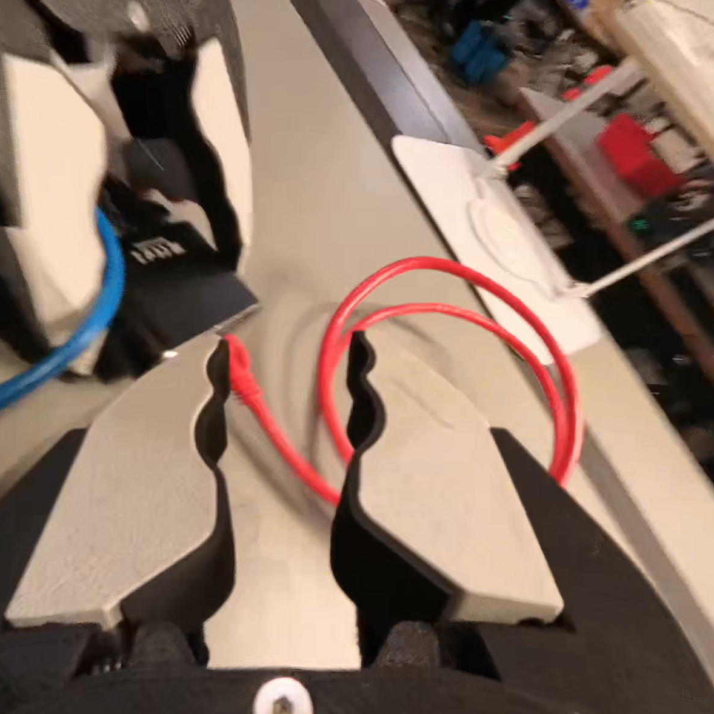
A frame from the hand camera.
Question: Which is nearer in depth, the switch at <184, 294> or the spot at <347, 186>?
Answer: It looks like the switch at <184, 294> is nearer.

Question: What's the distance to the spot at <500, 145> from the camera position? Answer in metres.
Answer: It's roughly 3.383 metres from the lens.

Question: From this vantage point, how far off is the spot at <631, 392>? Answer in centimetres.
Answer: 48.4 centimetres.

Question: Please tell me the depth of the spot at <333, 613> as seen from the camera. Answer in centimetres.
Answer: It's 18.9 centimetres away.

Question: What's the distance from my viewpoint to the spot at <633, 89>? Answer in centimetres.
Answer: Roughly 521.3 centimetres from the viewpoint.

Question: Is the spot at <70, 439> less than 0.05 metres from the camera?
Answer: No.

